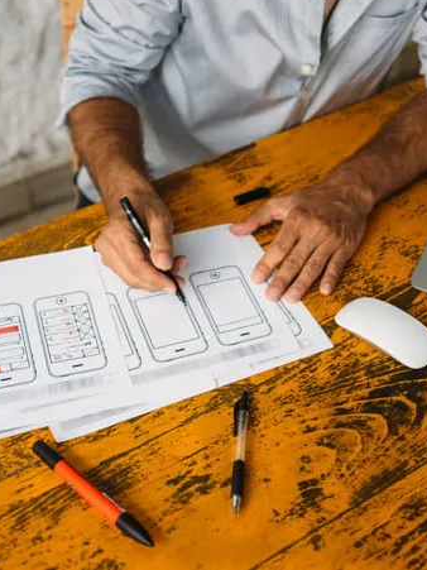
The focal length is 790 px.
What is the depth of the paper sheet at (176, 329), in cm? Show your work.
Edge pixels: (50, 428), (324, 330)
Real size across the view ≈ 36.8 cm
Size in pixels = √((324 - 50)² + (428 - 330)²) = 291 px
Distance from the camera = focal length · real size / size in pixels = 790 · 36.8 / 291 = 99.9 cm
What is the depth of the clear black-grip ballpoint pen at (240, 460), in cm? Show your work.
Edge pixels: (243, 392), (234, 513)
Real size across the view ≈ 13.3 cm
Size in pixels = √((243 - 234)² + (513 - 392)²) = 121 px
Distance from the camera = focal length · real size / size in pixels = 790 · 13.3 / 121 = 86.8 cm
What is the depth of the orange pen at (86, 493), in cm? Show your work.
Edge pixels: (33, 444), (153, 546)
Real size across the view ≈ 15.9 cm
Size in pixels = √((153 - 33)² + (546 - 444)²) = 157 px
Distance from the camera = focal length · real size / size in pixels = 790 · 15.9 / 157 = 80.0 cm
